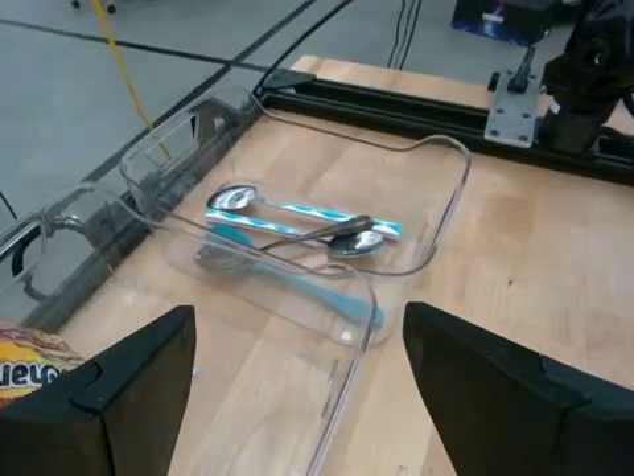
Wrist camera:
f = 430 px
Query: If this image were spun half a turn, would the gripper appear left of the striped utensil handle @ (390,229)?
Result: no
Query: To slide the silver spoon @ (234,197) horizontally in the image until it touches the striped utensil handle @ (390,229), which way does the silver spoon @ (234,197) move, left or right?
Result: right
